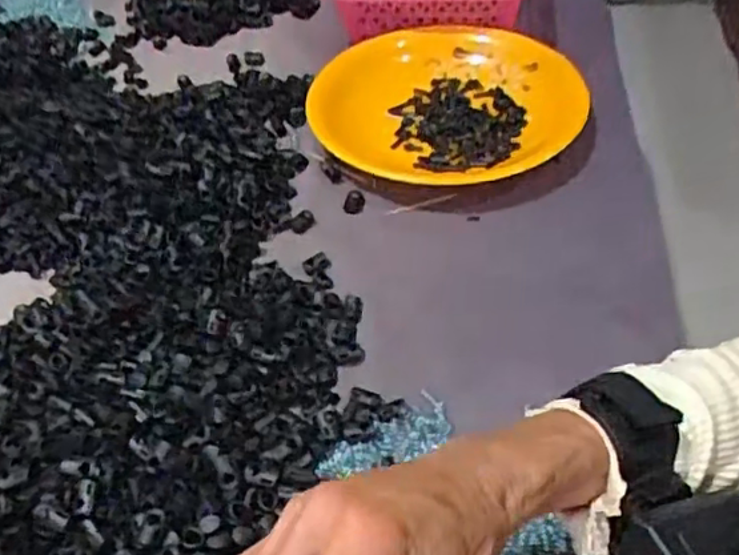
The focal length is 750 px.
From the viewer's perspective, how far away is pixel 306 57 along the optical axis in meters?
0.904

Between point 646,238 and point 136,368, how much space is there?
1.367ft

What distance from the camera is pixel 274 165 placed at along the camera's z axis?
67.2 centimetres

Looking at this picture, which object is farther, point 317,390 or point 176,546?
point 317,390

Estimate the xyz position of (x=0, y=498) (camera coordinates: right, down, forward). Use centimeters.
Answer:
(-20.5, 12.3, 40.9)

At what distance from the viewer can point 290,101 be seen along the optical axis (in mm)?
744

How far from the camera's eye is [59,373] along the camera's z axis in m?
0.499

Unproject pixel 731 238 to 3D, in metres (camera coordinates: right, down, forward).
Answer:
(0.927, -0.098, 1.907)

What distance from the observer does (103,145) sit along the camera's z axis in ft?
2.083

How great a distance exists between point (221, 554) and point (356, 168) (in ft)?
1.122

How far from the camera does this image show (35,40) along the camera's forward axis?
0.839m

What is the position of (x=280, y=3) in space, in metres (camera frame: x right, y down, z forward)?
(-0.102, -0.313, 0.876)

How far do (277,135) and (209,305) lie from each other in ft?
0.773

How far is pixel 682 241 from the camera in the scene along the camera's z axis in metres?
1.913

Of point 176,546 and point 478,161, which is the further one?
point 478,161

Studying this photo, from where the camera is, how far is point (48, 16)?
88.4cm

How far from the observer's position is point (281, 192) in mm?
647

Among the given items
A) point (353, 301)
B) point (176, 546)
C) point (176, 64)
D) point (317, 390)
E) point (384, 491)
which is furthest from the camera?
point (176, 64)

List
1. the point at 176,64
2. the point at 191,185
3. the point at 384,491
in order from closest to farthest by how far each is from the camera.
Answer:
the point at 384,491 < the point at 191,185 < the point at 176,64

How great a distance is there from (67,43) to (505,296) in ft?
1.911

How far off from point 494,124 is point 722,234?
1446 mm

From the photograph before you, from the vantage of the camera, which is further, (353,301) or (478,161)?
(478,161)

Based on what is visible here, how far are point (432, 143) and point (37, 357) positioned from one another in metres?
0.378
